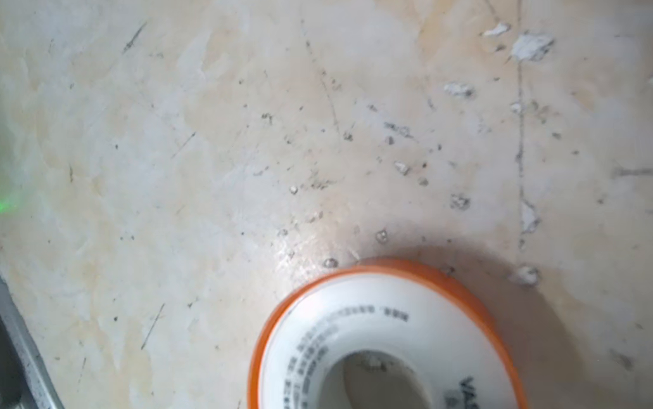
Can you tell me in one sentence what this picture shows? A round white spool with an orange rim and printed lettering sits on a worn, marbled cream surface.
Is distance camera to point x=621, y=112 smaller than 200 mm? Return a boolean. True
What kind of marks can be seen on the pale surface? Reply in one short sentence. It has dark scratches, small chips and flaked spots over a mottled cream pattern.
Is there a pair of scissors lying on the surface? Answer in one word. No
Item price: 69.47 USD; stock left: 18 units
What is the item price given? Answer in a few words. 69.47 USD
